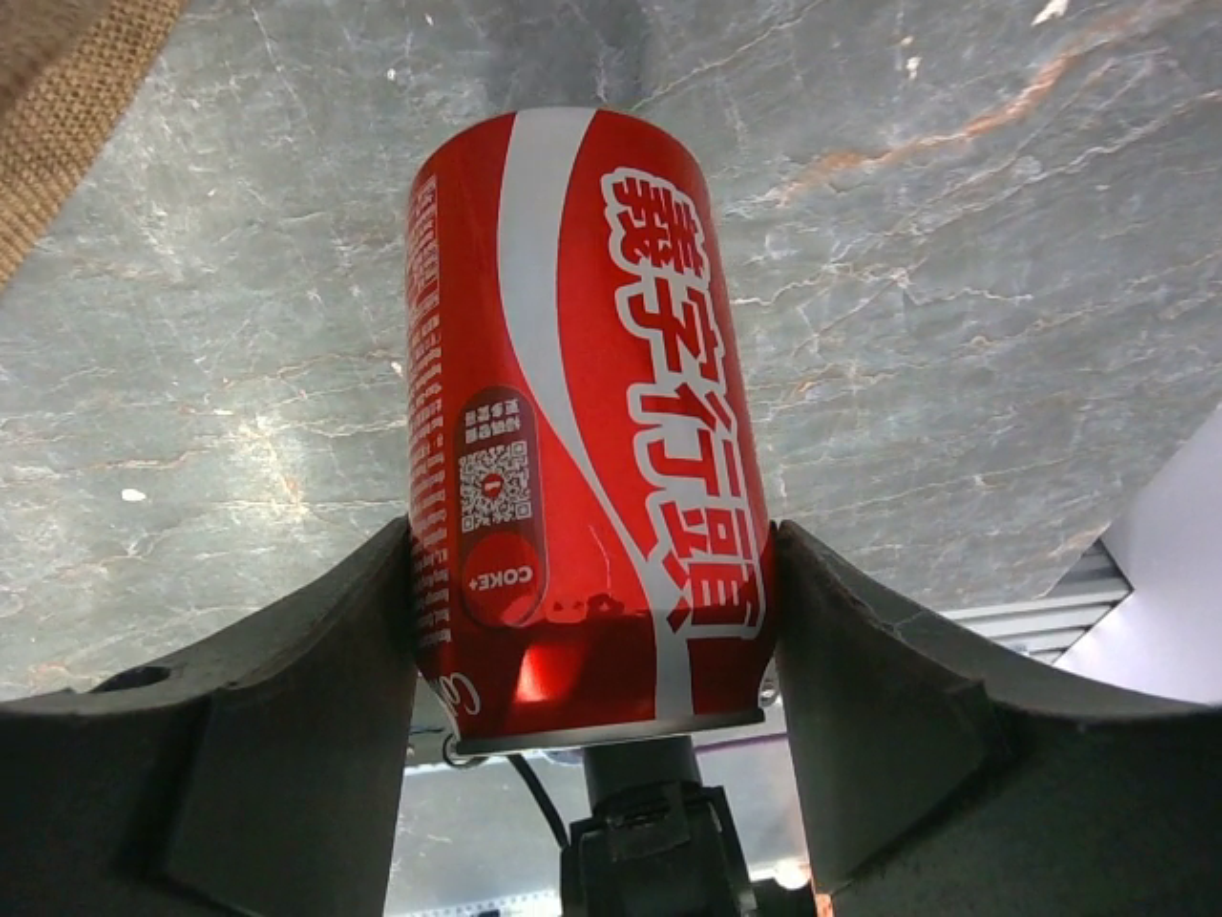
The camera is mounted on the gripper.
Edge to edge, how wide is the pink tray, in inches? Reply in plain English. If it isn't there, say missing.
missing
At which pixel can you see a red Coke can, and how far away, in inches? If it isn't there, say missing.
x=573, y=400, 4.7in
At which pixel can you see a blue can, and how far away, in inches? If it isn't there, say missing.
missing
